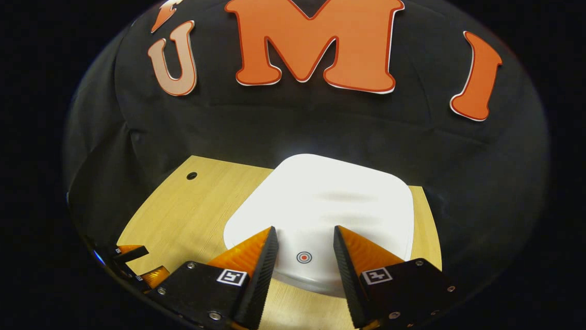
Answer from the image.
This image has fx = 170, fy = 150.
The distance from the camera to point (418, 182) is 0.46m.
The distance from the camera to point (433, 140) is 0.31m.
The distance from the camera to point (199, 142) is 0.60m.
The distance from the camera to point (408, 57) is 0.18m.
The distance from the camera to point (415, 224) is 0.38m.
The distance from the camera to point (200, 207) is 0.48m.
